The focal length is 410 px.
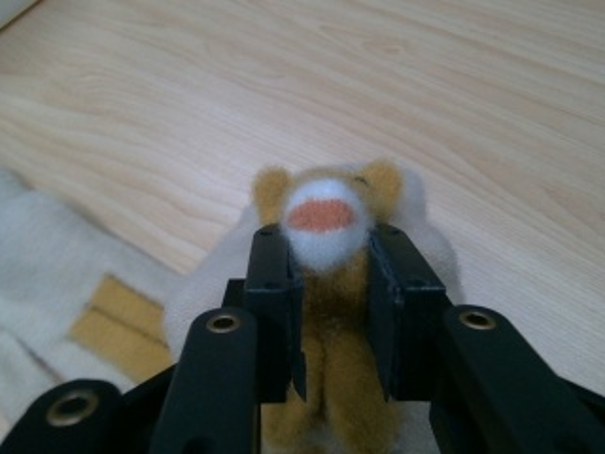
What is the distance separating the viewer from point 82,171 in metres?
0.271

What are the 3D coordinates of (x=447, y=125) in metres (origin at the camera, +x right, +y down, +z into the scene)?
(0.095, -0.067, 0.273)

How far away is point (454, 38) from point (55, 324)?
33.0 centimetres

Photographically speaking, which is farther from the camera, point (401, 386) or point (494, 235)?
point (494, 235)

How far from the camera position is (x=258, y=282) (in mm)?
74

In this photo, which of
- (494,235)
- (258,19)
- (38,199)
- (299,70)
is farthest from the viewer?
(258,19)

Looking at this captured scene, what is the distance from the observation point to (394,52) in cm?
30.8

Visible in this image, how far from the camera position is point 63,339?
217mm

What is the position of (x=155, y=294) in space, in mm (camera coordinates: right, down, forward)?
(-82, 37, 227)

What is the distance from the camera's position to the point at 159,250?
0.240m

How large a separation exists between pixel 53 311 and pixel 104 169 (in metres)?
0.097

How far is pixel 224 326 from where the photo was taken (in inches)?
2.71

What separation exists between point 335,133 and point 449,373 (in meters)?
0.224

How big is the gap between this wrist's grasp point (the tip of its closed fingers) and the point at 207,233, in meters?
0.146

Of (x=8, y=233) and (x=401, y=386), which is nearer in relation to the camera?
(x=401, y=386)

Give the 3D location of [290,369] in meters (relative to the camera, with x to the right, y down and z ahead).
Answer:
(-0.002, 0.027, 0.077)

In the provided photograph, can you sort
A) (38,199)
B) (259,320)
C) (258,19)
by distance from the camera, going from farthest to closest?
1. (258,19)
2. (38,199)
3. (259,320)

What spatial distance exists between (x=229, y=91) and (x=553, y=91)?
0.733 ft

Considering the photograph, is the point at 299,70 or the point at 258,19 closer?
the point at 299,70

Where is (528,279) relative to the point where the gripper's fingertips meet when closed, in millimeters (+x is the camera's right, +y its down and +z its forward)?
(115, 21, 109)

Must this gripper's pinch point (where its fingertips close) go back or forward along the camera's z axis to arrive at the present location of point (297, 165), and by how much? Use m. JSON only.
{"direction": "forward", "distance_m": 0.152}

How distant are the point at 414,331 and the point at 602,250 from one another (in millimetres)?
210

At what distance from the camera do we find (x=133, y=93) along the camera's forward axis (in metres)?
0.303

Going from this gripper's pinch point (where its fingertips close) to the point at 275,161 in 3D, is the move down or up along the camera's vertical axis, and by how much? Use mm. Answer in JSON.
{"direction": "up", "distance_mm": 49}

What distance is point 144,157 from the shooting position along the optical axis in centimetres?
27.3

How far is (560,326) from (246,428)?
0.702 feet

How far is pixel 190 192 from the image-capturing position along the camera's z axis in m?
0.259
